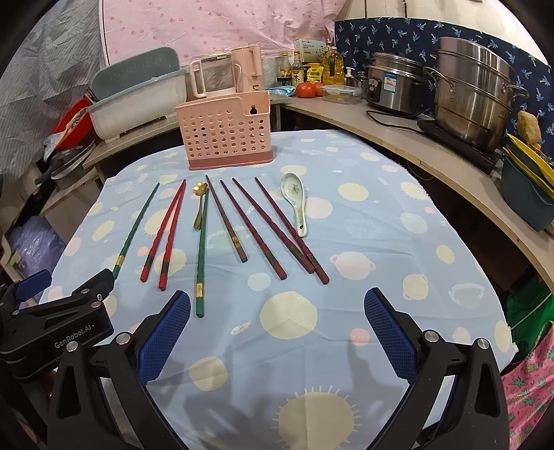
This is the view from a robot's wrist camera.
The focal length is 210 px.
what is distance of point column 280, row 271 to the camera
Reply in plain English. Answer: The image puts point column 280, row 271 at a depth of 22.8 cm.
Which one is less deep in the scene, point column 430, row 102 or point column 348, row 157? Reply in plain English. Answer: In the depth comparison of point column 430, row 102 and point column 348, row 157, the closer one is point column 348, row 157.
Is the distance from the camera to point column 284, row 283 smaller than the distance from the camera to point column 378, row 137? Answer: Yes.
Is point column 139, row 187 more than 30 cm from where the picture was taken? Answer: Yes.
